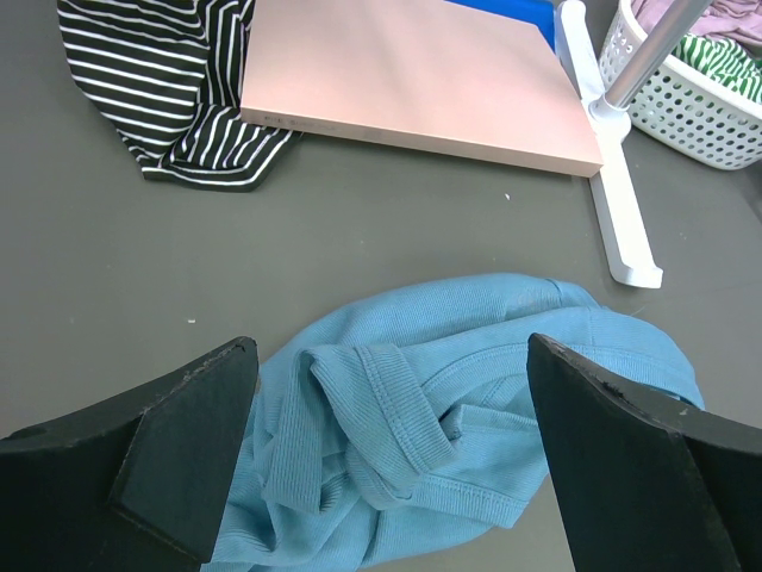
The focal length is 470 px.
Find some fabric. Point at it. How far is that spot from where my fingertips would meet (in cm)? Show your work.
Where the fingertips would meet: pixel (390, 347), depth ~ 14.9 cm
Fabric: pixel (393, 446), depth ~ 19.5 cm
Forward = object depth - fingertip depth = 19.5 - 14.9 = 4.6 cm
Right of the fingertips ~ 0.2 cm
Down from the fingertips ~ 4.8 cm
Distance = sqrt(forward**2 + right**2 + down**2) = sqrt(4.6**2 + 0.2**2 + 4.8**2) = 6.7 cm
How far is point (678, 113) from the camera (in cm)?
45.1
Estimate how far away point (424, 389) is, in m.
0.257
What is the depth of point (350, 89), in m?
0.367
